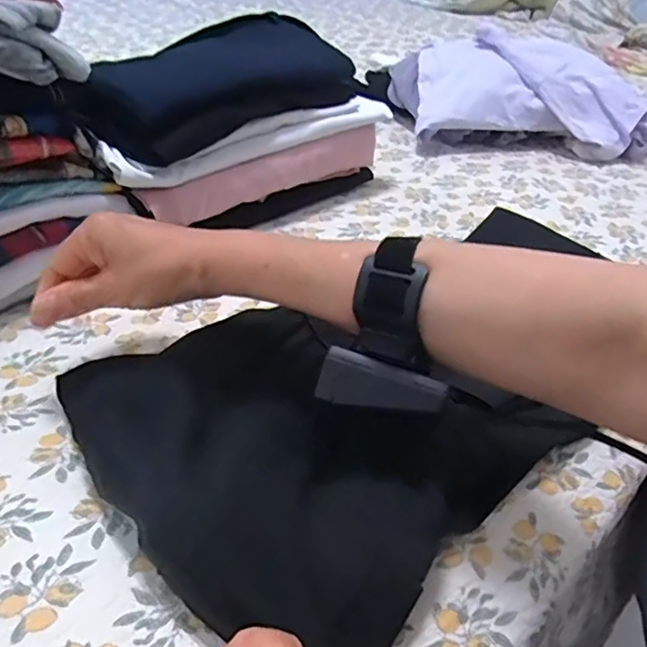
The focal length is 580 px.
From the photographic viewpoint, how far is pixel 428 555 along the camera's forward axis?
0.954 feet

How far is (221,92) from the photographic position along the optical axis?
57.0 cm

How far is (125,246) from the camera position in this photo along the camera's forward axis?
340 mm

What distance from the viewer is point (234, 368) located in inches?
14.87

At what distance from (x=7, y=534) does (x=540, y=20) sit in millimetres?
1510

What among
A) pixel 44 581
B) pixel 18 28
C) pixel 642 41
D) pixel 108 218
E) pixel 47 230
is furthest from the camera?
pixel 642 41

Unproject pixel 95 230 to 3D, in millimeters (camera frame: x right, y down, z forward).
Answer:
(-137, -56, 352)

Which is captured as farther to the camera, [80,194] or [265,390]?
[80,194]

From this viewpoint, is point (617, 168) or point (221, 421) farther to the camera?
point (617, 168)

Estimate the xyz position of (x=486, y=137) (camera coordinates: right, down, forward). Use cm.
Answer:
(23.3, -26.6, 80.9)

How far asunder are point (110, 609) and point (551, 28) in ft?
4.86

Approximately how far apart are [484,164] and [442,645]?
622 mm

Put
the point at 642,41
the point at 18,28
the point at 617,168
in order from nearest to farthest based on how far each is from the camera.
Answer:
1. the point at 18,28
2. the point at 617,168
3. the point at 642,41

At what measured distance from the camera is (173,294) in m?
0.34

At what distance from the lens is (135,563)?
0.31m

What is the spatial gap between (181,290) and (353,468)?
0.14m

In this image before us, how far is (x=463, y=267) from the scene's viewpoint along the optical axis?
28.2 centimetres

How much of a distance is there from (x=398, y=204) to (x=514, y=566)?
17.55 inches

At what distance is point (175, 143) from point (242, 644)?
0.42 metres

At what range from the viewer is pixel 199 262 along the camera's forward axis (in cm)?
32.9

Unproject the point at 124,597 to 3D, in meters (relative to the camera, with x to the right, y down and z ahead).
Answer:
(-0.100, 0.138, 0.296)

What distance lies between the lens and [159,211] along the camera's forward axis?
53.0 cm
